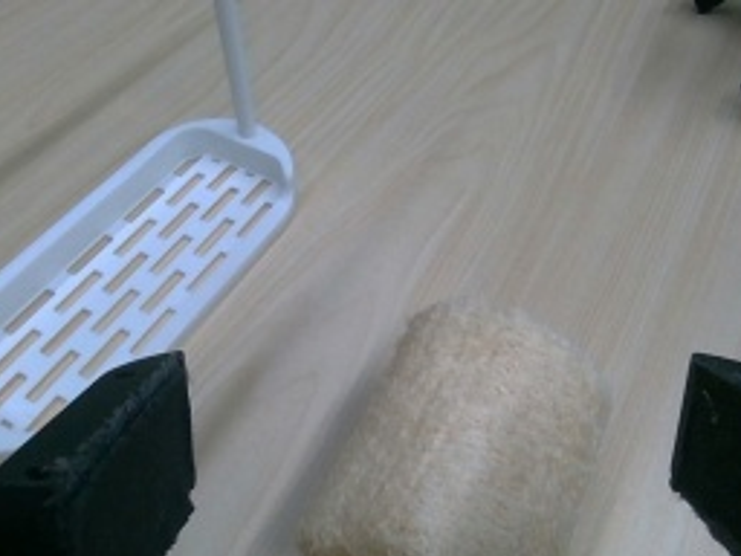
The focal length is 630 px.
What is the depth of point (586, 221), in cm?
26.9
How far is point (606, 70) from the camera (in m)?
0.330
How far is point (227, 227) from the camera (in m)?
0.258
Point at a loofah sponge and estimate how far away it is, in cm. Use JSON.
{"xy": [444, 511], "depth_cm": 13.6}
